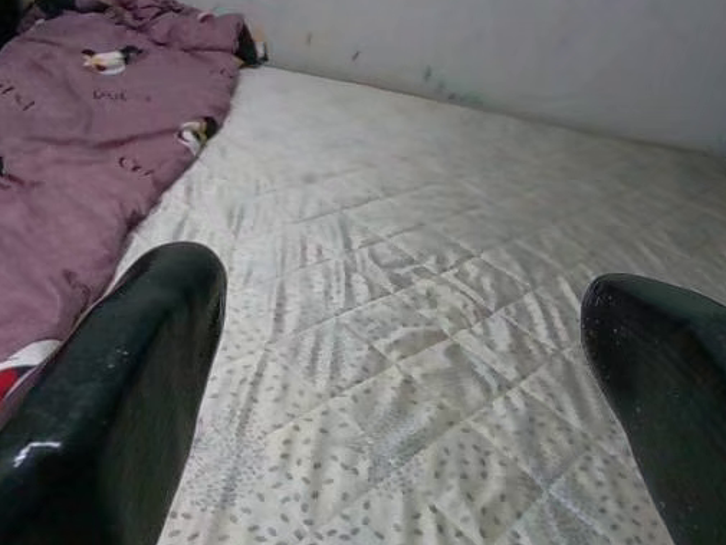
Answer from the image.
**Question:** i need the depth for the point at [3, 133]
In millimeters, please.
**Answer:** About 869mm

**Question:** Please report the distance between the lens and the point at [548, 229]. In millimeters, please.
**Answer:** About 997mm

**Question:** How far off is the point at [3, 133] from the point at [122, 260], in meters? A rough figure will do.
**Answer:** About 0.36m

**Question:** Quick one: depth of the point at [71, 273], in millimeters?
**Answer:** About 622mm

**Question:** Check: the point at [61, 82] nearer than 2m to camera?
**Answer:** Yep

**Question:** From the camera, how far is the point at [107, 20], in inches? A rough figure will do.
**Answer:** About 50in

